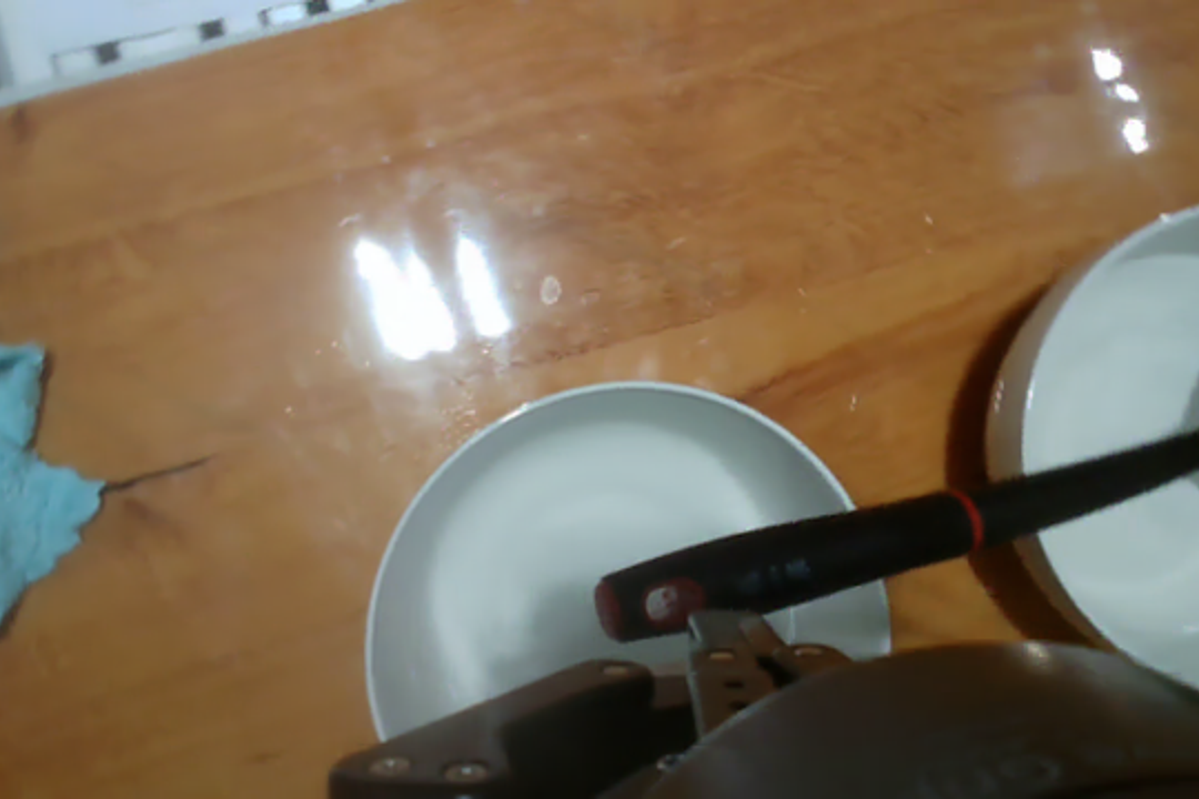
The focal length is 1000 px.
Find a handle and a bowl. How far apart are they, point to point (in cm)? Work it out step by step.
Handle: pixel (787, 564), depth: about 30.9 cm
Bowl: pixel (627, 469), depth: about 41.3 cm
Gap across the image: about 4.7 cm
Depth gap = 41.3 - 30.9 = 10.4 cm
Total distance = sqrt(gap across the image^2 + depth gap^2) = sqrt(4.7^2 + 10.4^2) = 11.4 cm
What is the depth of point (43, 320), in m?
0.421
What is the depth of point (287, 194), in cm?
42.8
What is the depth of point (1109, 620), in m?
0.415
